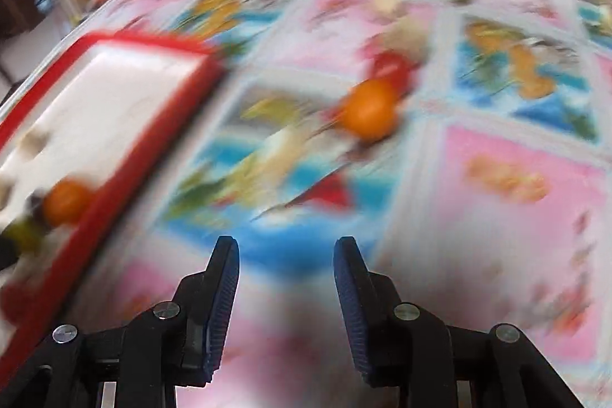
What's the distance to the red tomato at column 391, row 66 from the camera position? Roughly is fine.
~8 in
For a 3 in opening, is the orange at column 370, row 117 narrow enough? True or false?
true
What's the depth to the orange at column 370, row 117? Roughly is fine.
~7 in
